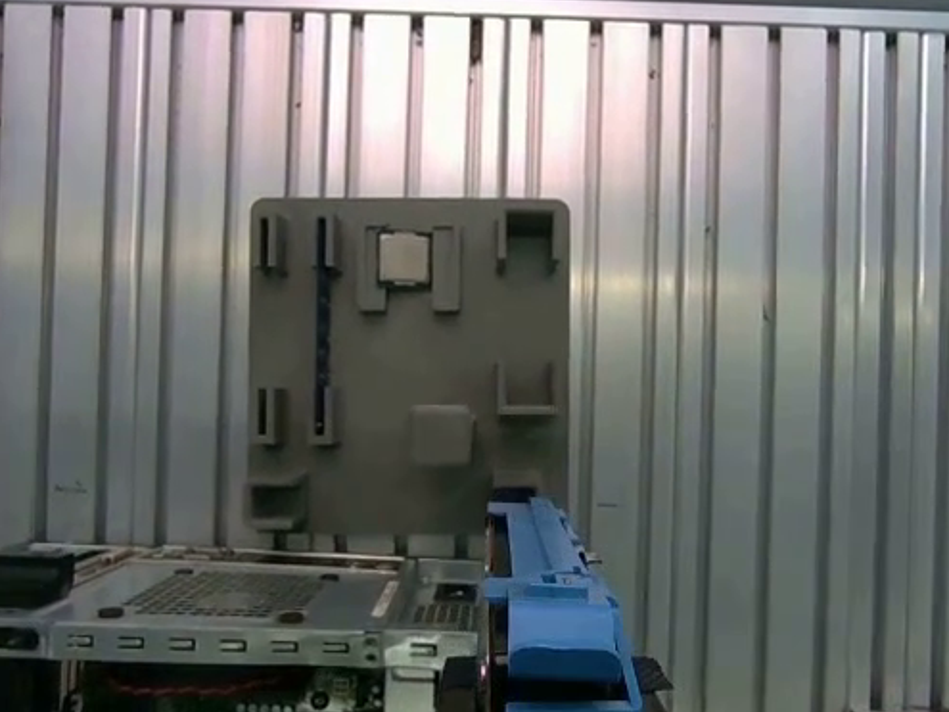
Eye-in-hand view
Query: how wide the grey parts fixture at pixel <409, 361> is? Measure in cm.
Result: 20.6 cm
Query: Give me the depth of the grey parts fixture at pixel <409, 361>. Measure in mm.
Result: 491 mm
